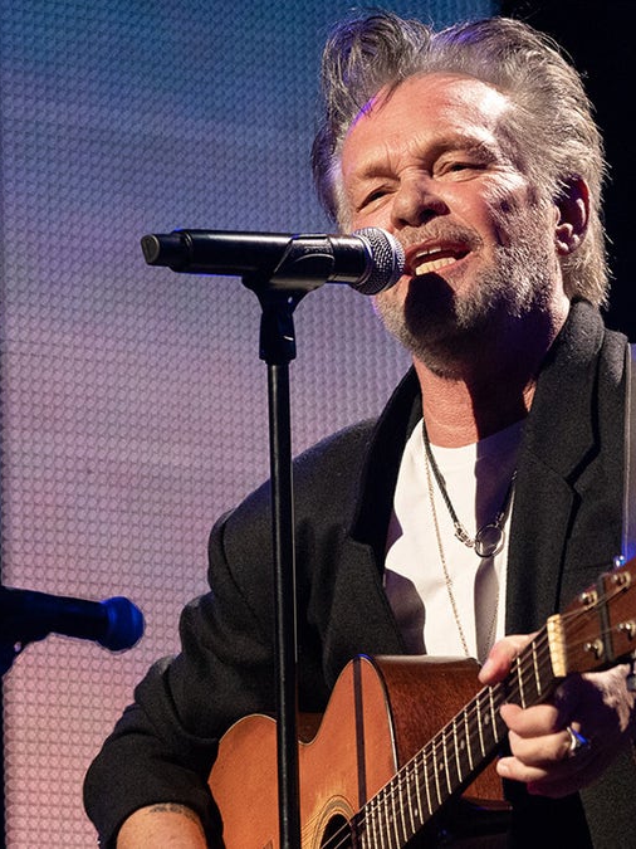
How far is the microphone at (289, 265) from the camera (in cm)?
422.7
